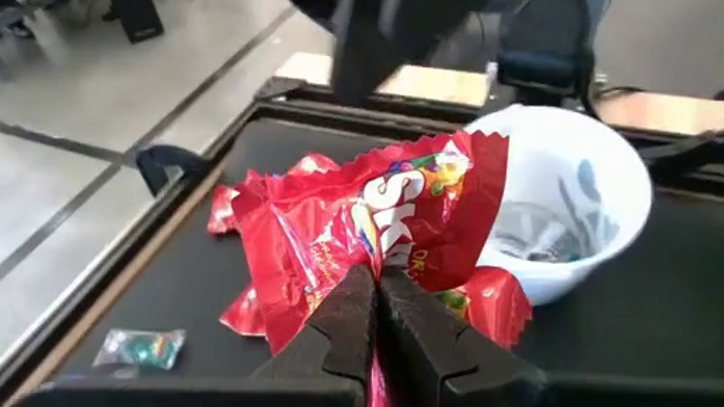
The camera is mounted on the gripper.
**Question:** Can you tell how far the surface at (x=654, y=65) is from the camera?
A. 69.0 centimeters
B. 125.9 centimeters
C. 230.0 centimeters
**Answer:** C.

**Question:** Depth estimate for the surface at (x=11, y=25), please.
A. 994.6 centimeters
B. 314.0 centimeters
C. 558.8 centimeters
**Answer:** B.

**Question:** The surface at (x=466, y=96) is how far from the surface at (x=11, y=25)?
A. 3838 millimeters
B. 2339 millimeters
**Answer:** A.

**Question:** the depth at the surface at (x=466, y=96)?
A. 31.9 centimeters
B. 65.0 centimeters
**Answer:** B.

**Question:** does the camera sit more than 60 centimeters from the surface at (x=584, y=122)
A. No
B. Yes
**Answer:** A.

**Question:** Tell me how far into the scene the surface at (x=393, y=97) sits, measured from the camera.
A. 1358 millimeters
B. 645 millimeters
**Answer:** B.

